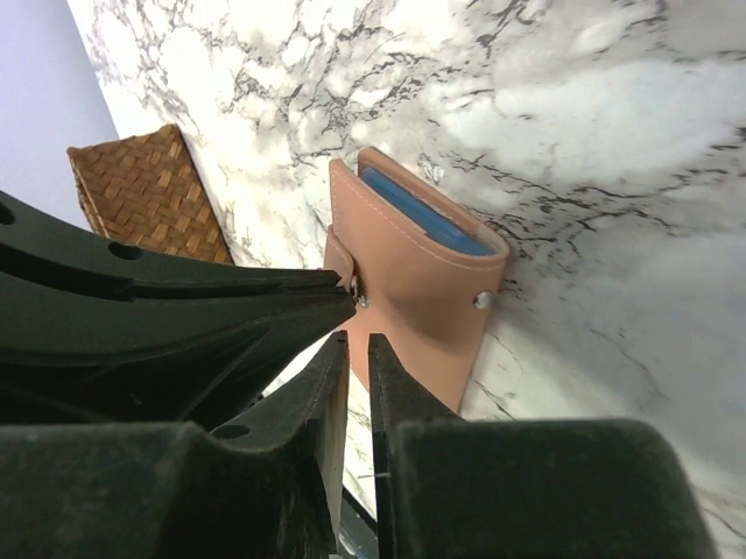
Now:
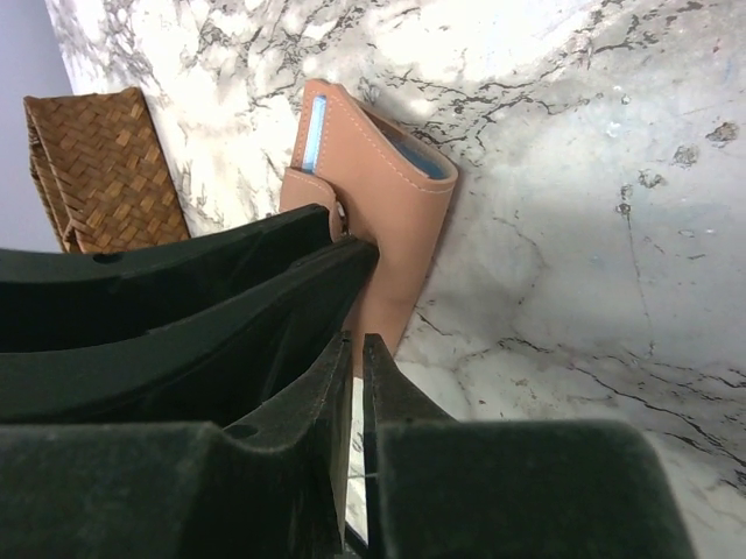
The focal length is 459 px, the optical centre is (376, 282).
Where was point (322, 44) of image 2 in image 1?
[373, 112]
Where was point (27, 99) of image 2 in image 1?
[70, 151]
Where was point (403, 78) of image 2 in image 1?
[474, 163]
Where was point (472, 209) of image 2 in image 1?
[563, 315]
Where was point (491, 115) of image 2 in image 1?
[589, 222]
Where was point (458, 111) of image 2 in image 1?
[545, 209]
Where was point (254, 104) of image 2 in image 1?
[298, 160]
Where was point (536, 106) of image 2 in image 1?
[652, 223]
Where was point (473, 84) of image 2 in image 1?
[566, 184]
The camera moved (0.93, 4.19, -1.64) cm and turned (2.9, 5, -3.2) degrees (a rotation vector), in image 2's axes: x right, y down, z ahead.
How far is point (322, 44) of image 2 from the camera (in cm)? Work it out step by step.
Match in image 1: (373, 112)
Lens distortion: small
Without the rotation = (373, 112) rotated by (-2.9, -5, 3.2) degrees = (342, 136)
Disparity in y = 136 − 44 = 92 px
Pixels from centre = 136 − 282 = -146 px
Depth = (focal length × move down − pixels from centre × move ahead) ÷ disparity = (459 × 4.19 − (-146) × (-1.64)) ÷ 92 = (1923.21 − 239.44) ÷ 92 = 1683.77 ÷ 92 = 18.3 cm
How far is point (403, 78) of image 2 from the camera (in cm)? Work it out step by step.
Match in image 1: (474, 163)
Lens distortion: small
Without the rotation = (474, 163) rotated by (-2.9, -5, 3.2) degrees = (438, 193)
Disparity in y = 193 − 78 = 115 px
Pixels from centre = 193 − 282 = -89 px
Depth = (focal length × move down − pixels from centre × move ahead) ÷ disparity = (459 × 4.19 − (-89) × (-1.64)) ÷ 115 = (1923.21 − 145.96) ÷ 115 = 1777.25 ÷ 115 = 15.5 cm
